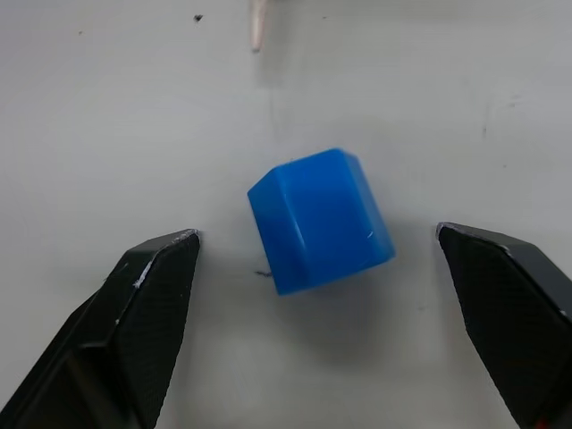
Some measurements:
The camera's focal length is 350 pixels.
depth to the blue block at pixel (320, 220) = 81 mm.
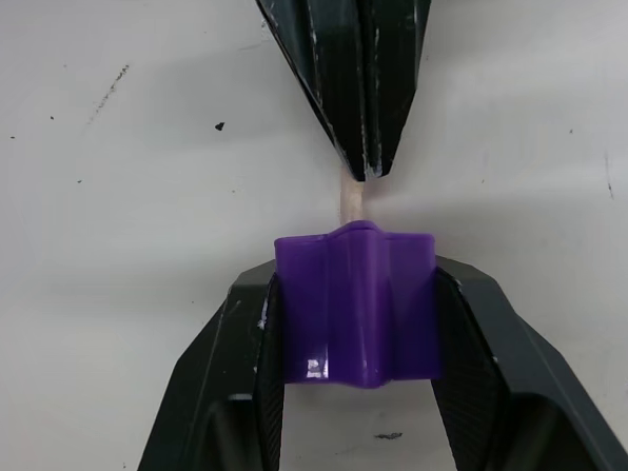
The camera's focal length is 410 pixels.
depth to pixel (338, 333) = 79 mm.
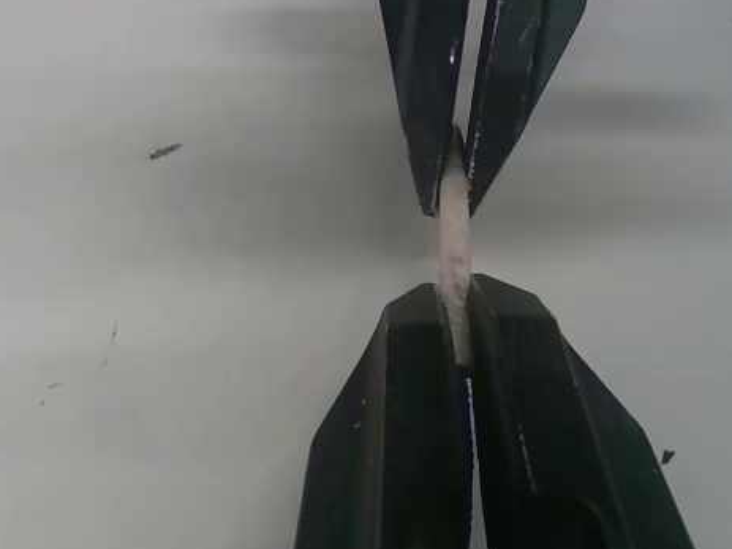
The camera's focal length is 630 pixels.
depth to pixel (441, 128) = 104 mm.
